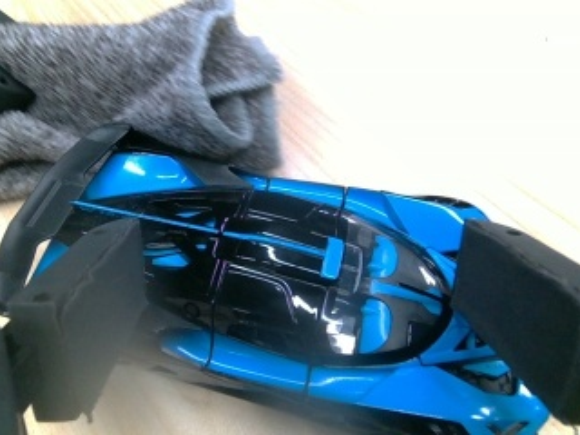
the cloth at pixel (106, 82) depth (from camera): 13.9 cm
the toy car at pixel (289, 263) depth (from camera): 9.7 cm
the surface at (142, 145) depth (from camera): 12.6 cm
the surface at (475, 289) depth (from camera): 8.3 cm
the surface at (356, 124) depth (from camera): 17.4 cm
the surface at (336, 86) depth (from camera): 18.8 cm
